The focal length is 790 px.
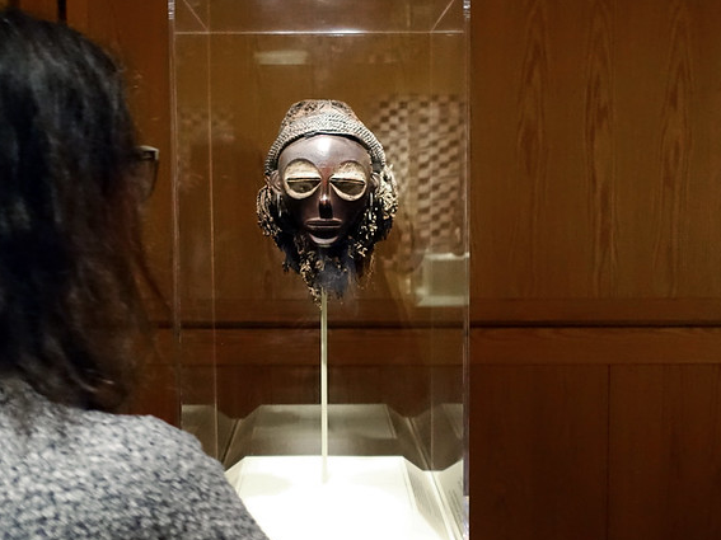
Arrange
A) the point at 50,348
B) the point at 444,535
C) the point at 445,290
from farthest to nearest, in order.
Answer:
the point at 445,290
the point at 444,535
the point at 50,348

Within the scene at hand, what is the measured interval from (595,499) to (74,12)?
1921 millimetres

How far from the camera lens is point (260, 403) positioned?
2.11 metres

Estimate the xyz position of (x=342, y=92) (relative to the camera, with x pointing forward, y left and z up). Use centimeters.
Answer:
(204, 5, 46)

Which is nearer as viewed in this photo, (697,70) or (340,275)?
(340,275)

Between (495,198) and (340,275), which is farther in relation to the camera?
(495,198)

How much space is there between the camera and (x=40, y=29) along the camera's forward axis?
659 mm

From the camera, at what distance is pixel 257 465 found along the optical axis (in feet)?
6.36

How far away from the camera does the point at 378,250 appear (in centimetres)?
203

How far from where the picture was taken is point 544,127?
2.12 m

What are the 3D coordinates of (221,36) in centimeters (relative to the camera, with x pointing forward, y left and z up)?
(200, 35, 60)

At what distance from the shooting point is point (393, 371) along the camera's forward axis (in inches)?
83.8

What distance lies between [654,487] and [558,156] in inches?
37.5

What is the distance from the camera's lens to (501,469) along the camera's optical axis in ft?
7.24

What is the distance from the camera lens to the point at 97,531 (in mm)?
580

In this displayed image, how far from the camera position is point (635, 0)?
2.11 metres

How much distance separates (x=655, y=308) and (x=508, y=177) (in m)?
0.53

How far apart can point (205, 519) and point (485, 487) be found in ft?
5.60

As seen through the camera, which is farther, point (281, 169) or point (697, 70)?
point (697, 70)

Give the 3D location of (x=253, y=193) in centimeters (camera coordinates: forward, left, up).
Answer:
(199, 27, 19)

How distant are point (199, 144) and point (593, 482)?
1405 millimetres

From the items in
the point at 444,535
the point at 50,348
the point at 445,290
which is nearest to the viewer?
the point at 50,348

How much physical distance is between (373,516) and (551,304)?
2.64ft
